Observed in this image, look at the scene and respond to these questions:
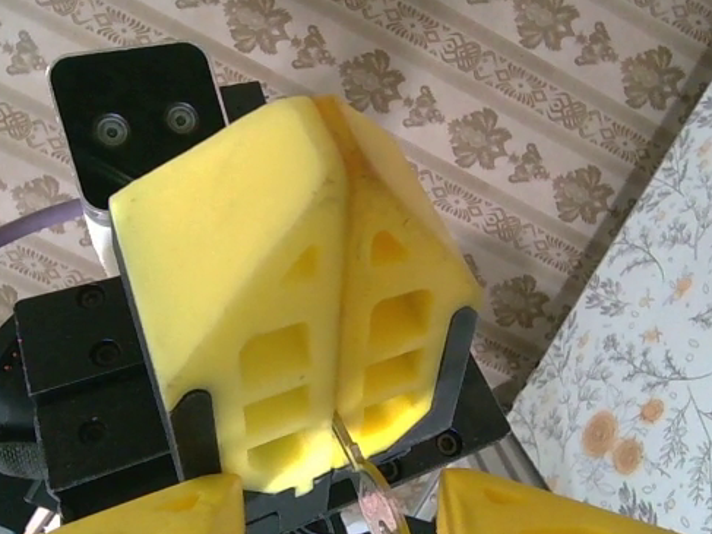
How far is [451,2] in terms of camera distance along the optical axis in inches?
24.00

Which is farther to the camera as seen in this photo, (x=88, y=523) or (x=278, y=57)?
(x=278, y=57)

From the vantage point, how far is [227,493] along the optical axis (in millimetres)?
81

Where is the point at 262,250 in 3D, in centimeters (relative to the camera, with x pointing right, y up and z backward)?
(-1.1, 0.2, -6.6)

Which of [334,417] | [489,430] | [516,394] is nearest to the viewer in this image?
[334,417]

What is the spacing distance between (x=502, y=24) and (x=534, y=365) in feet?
1.287

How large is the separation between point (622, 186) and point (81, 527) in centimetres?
69.2

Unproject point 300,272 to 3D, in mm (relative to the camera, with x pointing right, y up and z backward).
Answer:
(-7, -1, -69)

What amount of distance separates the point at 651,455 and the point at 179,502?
424 mm

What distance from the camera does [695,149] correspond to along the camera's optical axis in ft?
1.752

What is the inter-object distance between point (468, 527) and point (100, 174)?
0.117 meters

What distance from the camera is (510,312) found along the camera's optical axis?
27.09 inches

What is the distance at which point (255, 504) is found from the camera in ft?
0.312

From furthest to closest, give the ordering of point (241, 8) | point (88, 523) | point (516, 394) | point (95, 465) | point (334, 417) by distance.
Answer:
point (516, 394), point (241, 8), point (95, 465), point (334, 417), point (88, 523)

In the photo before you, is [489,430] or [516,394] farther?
[516,394]

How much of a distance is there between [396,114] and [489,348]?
0.298 m

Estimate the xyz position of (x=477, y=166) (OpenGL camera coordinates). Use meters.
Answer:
(0.136, 0.113, -0.649)

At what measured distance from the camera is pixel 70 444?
0.116 m

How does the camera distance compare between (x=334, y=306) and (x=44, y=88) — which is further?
(x=44, y=88)

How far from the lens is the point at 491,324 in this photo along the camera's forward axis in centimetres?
69.1

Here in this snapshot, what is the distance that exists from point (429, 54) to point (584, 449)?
421mm

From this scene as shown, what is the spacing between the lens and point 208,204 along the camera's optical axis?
7.2cm

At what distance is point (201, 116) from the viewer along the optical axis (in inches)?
5.99
